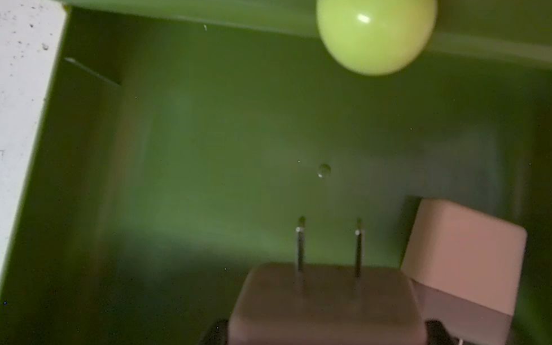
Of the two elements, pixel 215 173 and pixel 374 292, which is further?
pixel 215 173

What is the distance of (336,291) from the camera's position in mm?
81

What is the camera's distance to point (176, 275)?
0.18m

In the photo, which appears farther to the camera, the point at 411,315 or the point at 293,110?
the point at 293,110

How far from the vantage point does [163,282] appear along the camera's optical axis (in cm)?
17.9

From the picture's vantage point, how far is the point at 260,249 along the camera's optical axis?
17.6 centimetres

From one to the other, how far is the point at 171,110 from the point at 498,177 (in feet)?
0.51

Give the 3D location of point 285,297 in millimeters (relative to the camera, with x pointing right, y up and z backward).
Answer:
(2, -23, -79)

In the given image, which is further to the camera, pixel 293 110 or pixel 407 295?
pixel 293 110

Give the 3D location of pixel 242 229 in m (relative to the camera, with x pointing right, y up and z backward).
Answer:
(-0.014, -0.023, -0.177)

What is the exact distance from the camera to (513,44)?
87 millimetres

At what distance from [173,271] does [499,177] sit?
15.3 cm

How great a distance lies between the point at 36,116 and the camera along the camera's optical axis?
0.20m

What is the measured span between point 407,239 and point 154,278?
0.11 meters

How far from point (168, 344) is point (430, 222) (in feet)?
0.39

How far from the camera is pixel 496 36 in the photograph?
0.09m

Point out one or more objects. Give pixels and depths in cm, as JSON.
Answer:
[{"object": "pulled-out bottom drawer", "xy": [161, 199], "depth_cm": 18.1}]

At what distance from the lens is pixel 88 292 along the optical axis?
0.581ft
